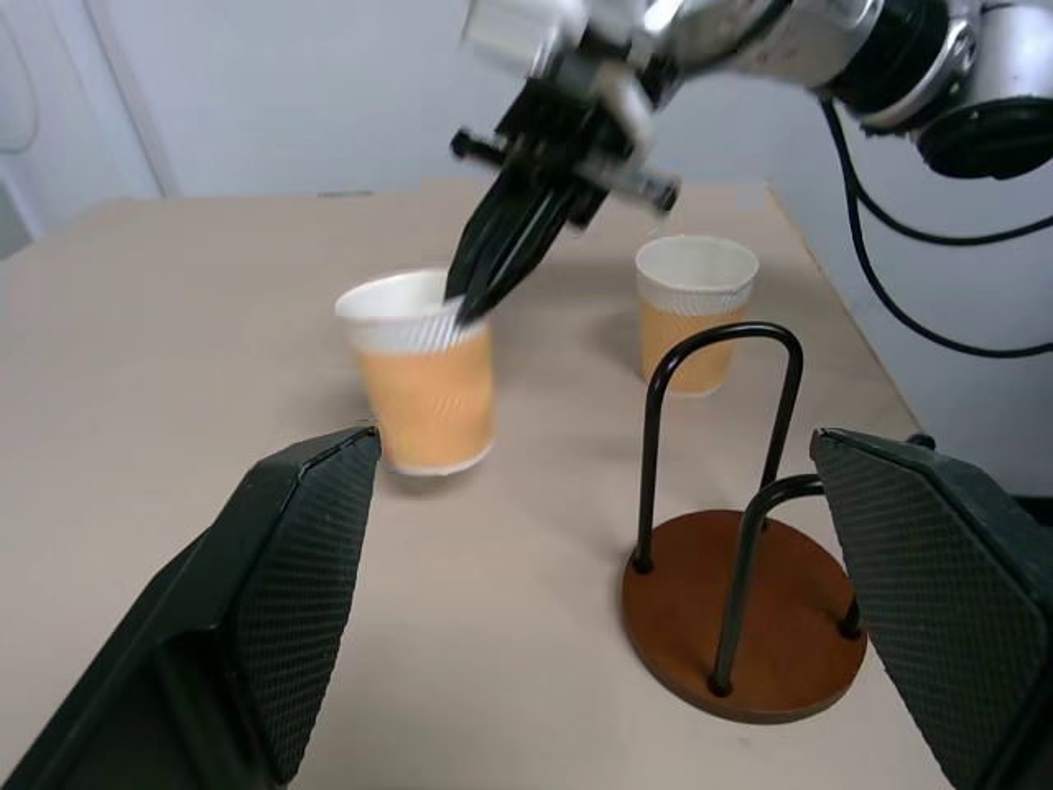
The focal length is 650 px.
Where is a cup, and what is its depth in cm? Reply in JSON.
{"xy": [425, 369], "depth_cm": 30.2}
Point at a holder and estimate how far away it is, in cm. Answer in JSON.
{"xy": [774, 662], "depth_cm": 26.4}
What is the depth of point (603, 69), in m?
0.277
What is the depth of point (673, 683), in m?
0.260
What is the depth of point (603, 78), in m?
0.278
